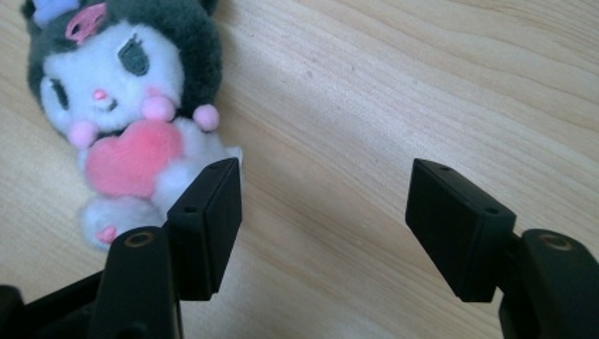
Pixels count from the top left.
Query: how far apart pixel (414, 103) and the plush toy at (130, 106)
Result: Approx. 0.128 metres
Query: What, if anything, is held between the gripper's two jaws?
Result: Nothing, the gap is empty
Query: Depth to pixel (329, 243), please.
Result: Approx. 0.148 metres
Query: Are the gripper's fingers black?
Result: Yes, both fingers are black.
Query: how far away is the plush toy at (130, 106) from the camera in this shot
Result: Approx. 0.104 metres
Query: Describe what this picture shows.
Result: A plush toy with a white face, dark hood and pink heart lies on a light wood-grain surface, with two black gripper jaws spread apart in the foreground.
